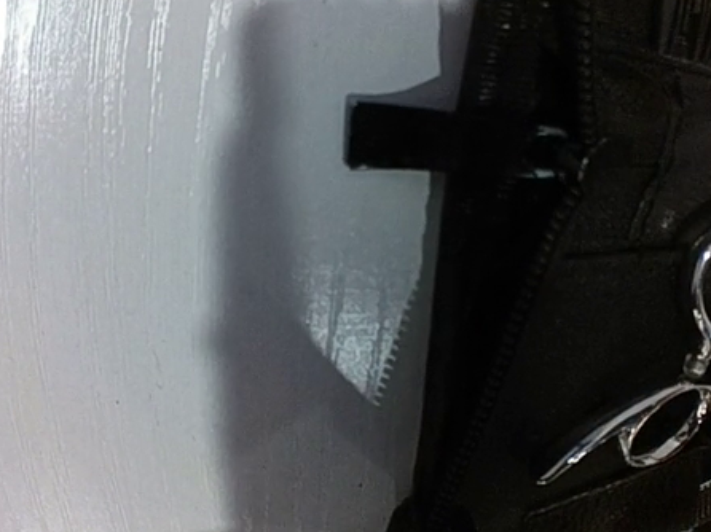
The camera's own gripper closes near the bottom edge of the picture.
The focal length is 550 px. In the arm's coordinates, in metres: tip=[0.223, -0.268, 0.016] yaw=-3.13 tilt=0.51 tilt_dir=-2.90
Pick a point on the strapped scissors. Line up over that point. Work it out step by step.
Strapped scissors: pixel (620, 426)
Going straight down, the gripper lands at: (415, 514)
Gap right in the picture: about 0.037 m
Gap up in the picture: about 0.016 m
Picture right, in the arm's axes = (cos(yaw), sin(yaw)) = (cos(-3.13), sin(-3.13)) = (-1.000, -0.012)
Picture up, in the arm's axes = (-sin(yaw), cos(yaw)) = (0.012, -1.000)
Move = gap right * picture right + gap up * picture up = 0.037 * (-1.000, -0.012) + 0.016 * (0.012, -1.000) = (-0.037, -0.016) m
Target = tip + move = (0.223, -0.268) + (-0.037, -0.016) = (0.186, -0.284) m
Length of the move = sqrt((-0.037)^2 + (-0.016)^2) = 0.040 m
Lined up already (within 0.02 m)? 0.040 >= 0.02, so no
